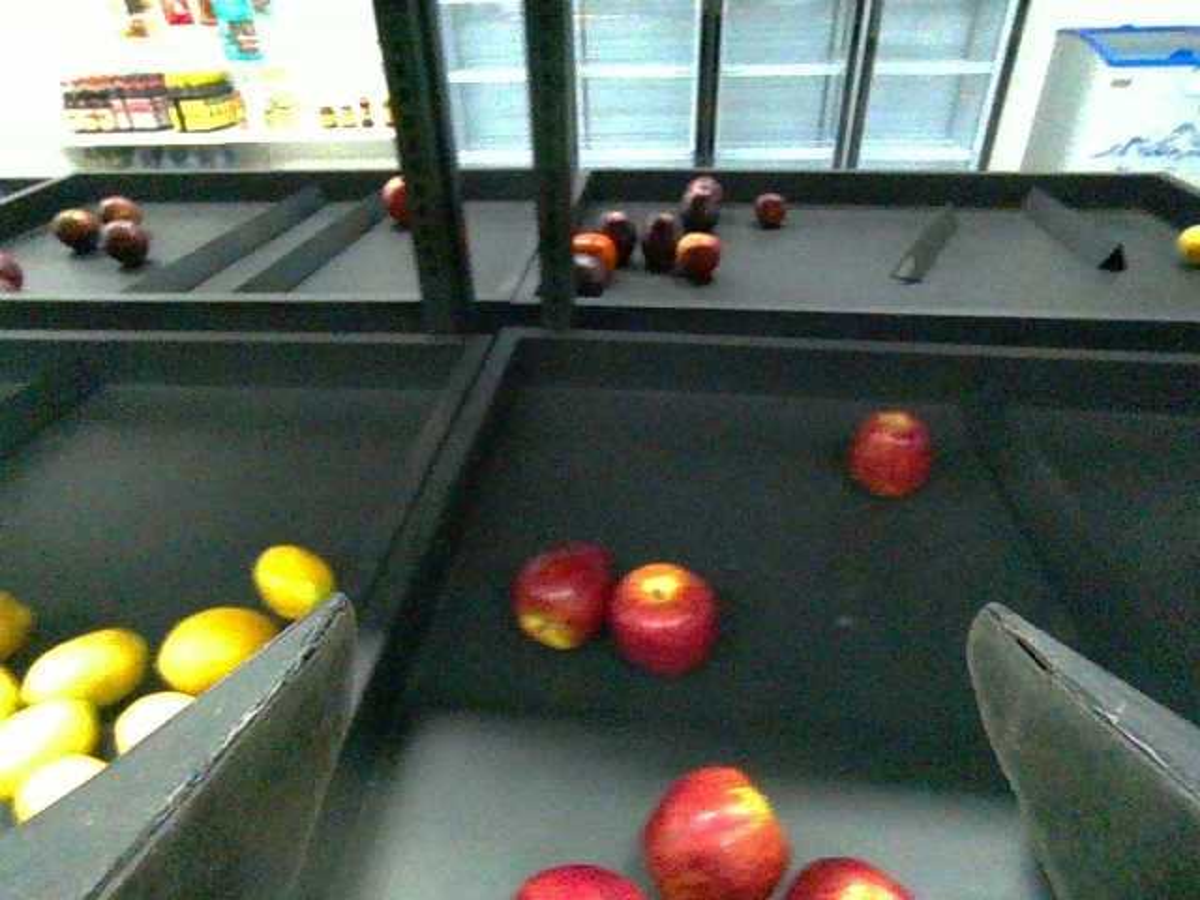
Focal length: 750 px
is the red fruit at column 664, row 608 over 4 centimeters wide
Yes.
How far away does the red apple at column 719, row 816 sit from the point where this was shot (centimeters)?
43.2 centimeters.
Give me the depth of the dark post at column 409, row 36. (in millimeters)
I'd estimate 778 millimeters.
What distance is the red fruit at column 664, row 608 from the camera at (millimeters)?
Approximately 576 millimeters.
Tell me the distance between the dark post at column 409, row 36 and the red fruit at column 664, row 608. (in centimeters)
Looks like 64.5 centimeters.
